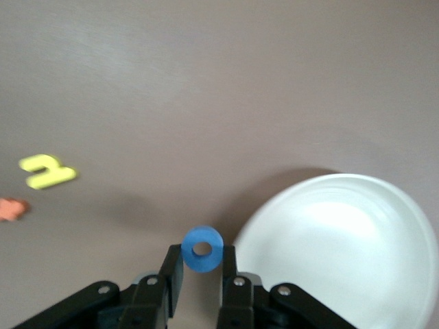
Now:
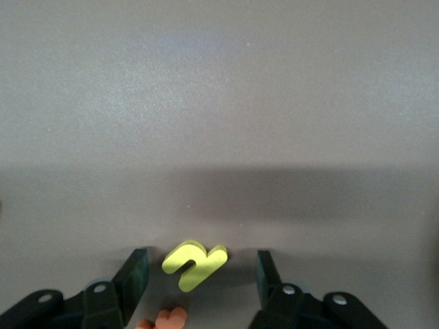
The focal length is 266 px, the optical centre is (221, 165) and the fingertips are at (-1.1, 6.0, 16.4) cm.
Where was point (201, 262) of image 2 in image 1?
[53, 171]
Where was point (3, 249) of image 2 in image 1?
out of view
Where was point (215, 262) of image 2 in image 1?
[63, 175]
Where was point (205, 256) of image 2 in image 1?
[58, 169]
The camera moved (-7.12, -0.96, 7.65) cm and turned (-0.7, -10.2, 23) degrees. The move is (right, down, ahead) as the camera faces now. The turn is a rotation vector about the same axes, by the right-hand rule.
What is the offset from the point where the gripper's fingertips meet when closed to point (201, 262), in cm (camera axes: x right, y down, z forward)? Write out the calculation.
Match in image 1: (53, 171)
Lens distortion: small
Corrected for the turn = (53, 171) rotated by (0.7, 10.2, -23) degrees = (125, 218)
Parallax in x = 125 - 201 = -76 px
Pixels from centre = 125 - 221 = -96 px
Depth = (focal length * move right - pixels from centre * move ahead) / parallax = (266 * (-7.12) - (-96) * 7.65) / (-76) = (-1893.92 - (-734.4)) / (-76) = -1159.52 / (-76) = 15.3 cm
Right of the camera = (x - centre x) * depth / focal length = (201 - 221) * 15.3 / 266 = -1.2 cm
Down from the camera = (y - centre y) * depth / focal length = (262 - 165) * 15.3 / 266 = 5.6 cm
Offset = (right, down, depth) - fingertips = (-1.2, 5.6, 15.3) - (-1.1, 6.0, 16.4) = (-0.1, -0.4, -1.1) cm
Between the fingers? yes
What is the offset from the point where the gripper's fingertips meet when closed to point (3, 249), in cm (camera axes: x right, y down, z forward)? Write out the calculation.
Match in image 1: out of view, so can't triangulate
Estimated depth: about 15.9 cm
Right of the camera = (x - centre x) * depth / focal length = (3 - 221) * 15.9 / 266 = -13.0 cm
Down from the camera = (y - centre y) * depth / focal length = (249 - 165) * 15.9 / 266 = 5.0 cm
Offset = (right, down, depth) - fingertips = (-13.0, 5.0, 15.9) - (-1.1, 6.0, 16.4) = (-11.9, -1.0, -0.5) cm
Between the fingers? no
